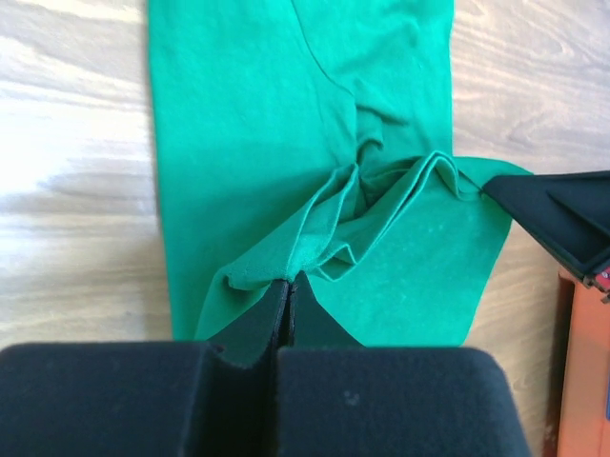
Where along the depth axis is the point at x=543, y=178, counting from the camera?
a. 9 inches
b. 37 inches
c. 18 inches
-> a
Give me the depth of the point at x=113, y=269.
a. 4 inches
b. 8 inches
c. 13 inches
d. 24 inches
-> b
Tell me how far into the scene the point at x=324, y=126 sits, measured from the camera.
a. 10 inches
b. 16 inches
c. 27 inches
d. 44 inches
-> a
